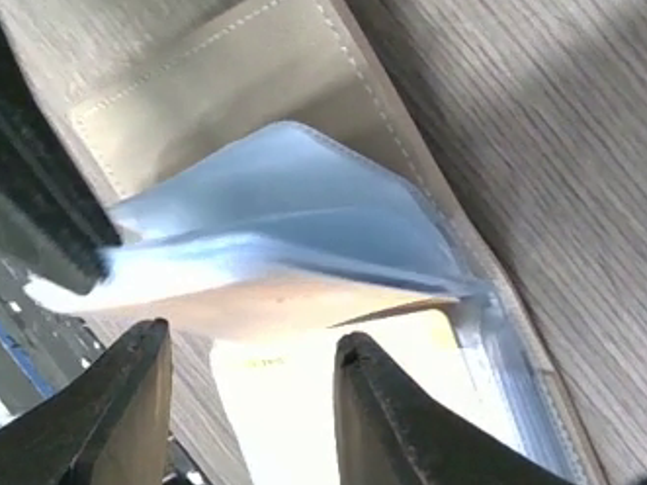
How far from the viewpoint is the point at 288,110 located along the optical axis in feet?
0.642

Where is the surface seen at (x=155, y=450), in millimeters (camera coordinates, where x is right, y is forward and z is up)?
(-25, 126, -31)

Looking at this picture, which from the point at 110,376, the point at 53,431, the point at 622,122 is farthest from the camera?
the point at 622,122

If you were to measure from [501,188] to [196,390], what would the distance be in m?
0.148

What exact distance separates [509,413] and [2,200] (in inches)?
4.68

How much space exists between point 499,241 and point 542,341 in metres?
0.025

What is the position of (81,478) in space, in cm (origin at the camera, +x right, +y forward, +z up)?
(-2.3, 8.0, -2.3)

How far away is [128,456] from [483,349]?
10.6 cm

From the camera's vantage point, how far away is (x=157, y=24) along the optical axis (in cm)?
21.1

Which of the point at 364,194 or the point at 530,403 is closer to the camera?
the point at 364,194

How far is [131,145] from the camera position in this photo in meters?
0.242

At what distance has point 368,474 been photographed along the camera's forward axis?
9.8cm

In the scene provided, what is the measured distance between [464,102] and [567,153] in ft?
0.074

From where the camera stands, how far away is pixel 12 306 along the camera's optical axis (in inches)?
13.32

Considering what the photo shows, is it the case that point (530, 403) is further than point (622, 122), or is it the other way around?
point (530, 403)

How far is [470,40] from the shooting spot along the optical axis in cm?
16.4

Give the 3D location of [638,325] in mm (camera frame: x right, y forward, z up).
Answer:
(62, 172, -17)

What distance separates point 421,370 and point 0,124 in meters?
0.107

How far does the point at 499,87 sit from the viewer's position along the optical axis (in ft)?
0.540

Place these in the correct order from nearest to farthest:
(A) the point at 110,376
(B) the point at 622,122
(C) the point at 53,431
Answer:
1. (C) the point at 53,431
2. (A) the point at 110,376
3. (B) the point at 622,122

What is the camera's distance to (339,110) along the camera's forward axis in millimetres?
186

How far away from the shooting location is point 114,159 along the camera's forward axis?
0.821ft

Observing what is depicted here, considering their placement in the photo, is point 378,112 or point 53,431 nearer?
point 53,431
